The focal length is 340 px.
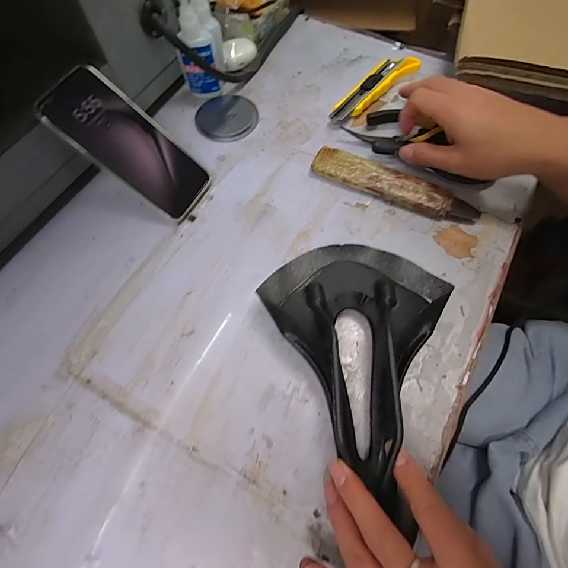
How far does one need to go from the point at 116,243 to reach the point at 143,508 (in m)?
0.257

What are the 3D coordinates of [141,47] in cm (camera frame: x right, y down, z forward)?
(-16.1, -26.7, 38.4)

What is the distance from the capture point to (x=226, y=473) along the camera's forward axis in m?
0.284

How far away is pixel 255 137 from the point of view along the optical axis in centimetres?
43.6

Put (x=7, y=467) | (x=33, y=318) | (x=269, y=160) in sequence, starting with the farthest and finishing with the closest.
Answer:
(x=269, y=160), (x=33, y=318), (x=7, y=467)

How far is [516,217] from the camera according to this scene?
1.239 feet

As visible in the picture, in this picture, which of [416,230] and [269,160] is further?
[269,160]

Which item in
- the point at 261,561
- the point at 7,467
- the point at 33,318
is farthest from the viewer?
the point at 33,318

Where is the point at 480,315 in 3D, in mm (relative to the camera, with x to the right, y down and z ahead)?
(190, 31, 331)

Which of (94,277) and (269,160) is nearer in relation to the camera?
(94,277)

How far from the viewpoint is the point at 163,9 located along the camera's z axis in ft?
1.294

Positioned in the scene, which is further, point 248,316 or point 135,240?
point 135,240

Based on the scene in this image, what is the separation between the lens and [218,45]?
16.84 inches

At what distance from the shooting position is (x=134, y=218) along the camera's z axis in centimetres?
38.6

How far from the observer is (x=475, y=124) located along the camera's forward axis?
0.321 metres

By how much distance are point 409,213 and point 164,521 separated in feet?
1.223

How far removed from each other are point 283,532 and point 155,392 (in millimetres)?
157

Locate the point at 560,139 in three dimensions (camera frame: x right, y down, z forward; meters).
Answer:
(0.244, -0.128, 0.301)

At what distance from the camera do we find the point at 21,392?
31.6 centimetres

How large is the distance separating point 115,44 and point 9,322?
30.5 cm

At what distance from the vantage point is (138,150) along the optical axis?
1.183 ft

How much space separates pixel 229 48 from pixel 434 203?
35.7 cm

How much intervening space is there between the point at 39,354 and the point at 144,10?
37.9 centimetres
